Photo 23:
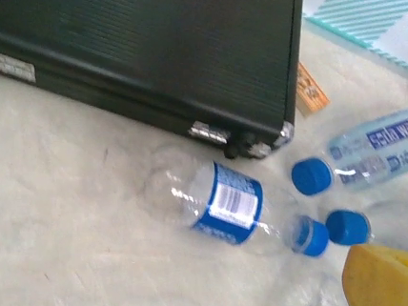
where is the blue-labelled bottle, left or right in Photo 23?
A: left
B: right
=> B: right
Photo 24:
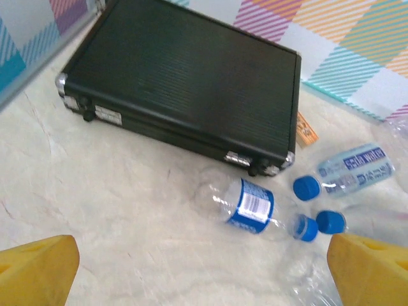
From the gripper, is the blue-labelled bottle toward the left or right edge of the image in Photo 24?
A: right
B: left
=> A: right
